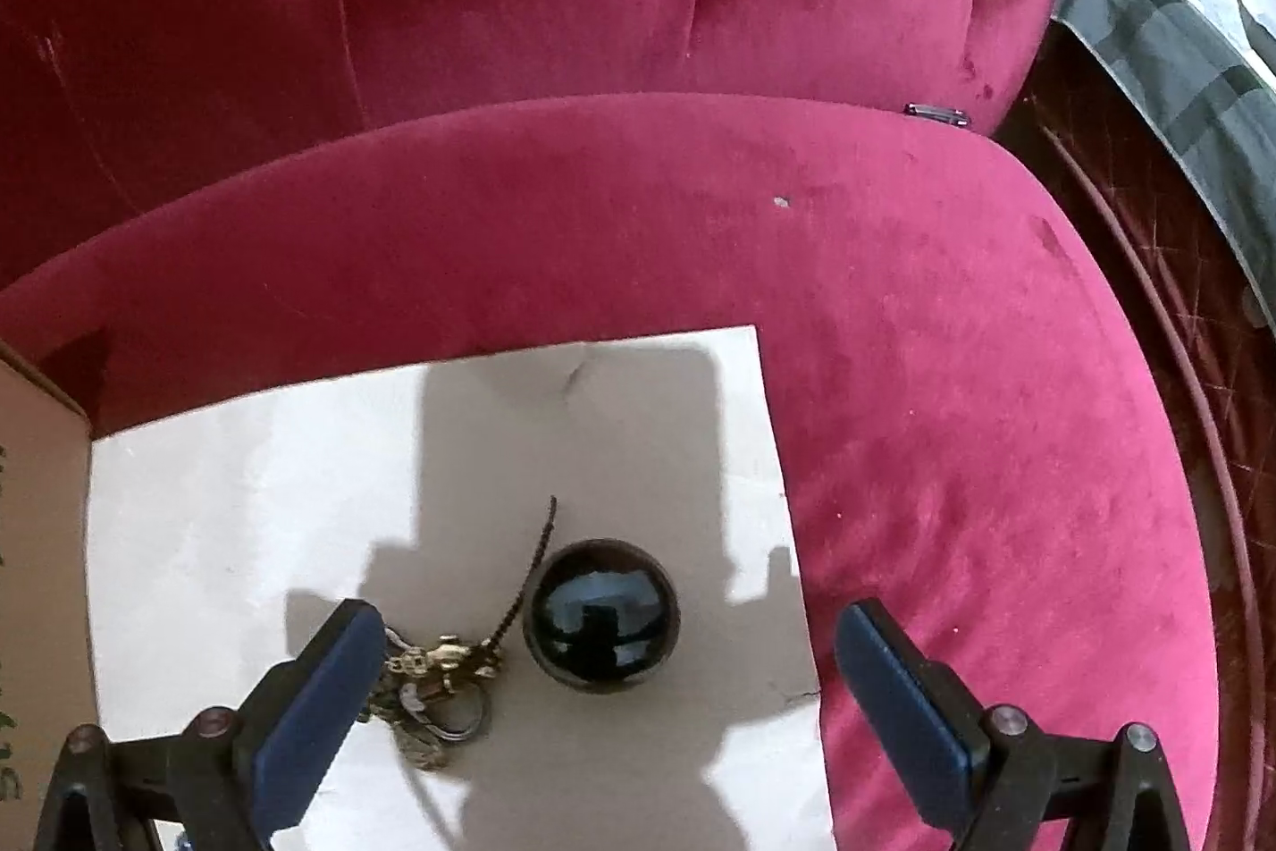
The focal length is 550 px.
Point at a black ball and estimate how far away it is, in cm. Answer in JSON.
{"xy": [601, 605], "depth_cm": 12.0}
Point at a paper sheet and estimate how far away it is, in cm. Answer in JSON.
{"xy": [646, 835], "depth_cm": 13.3}
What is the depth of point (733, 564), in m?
0.160
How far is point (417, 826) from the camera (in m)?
0.130
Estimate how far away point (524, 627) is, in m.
0.127
